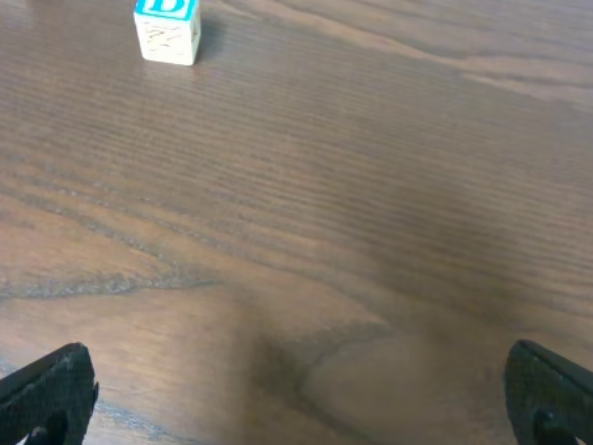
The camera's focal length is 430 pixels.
**Does point column 437, row 33 fall at a range of less than 21 cm from the camera?**
No.

**distance from camera to point column 450, row 77? Roughly is fine.**
28 cm.

**Estimate depth: point column 132, row 365. Roughly is fine.**
17 cm.

**need distance point column 450, row 77 to point column 473, row 148
Roughly is fine.**
6 cm.

**Estimate how far from the lens point column 567, row 245 is. Roughly is fine.**
23 cm.

